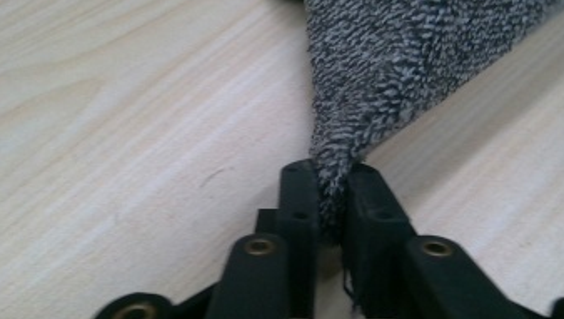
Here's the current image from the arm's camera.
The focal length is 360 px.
Say the depth of the grey terry cloth at (411, 49). A rough figure will do. Write numbers in words.
ninety-six millimetres
Say the depth of point (19, 256). A rough figure will do. Write numbers in words.
one hundred fifteen millimetres
Say the depth of point (516, 142). A rough figure will do. Write numbers in words.
one hundred twenty-one millimetres
Say the depth of point (501, 107). A rough figure will do. Write numbers in words.
one hundred twenty-seven millimetres
Say the depth of point (90, 122). A rough figure will do. Write numbers in words.
one hundred thirty-three millimetres
Say the depth of point (469, 149). A rough figure will do. Write numbers in words.
one hundred twenty-one millimetres
distance from camera to point (451, 264)? A rough figure will do. Write numbers in words.
sixty-three millimetres
Checking: how far is point (382, 268) from my camera right now? A rough figure will do. Write numbers in words.
seventy-four millimetres
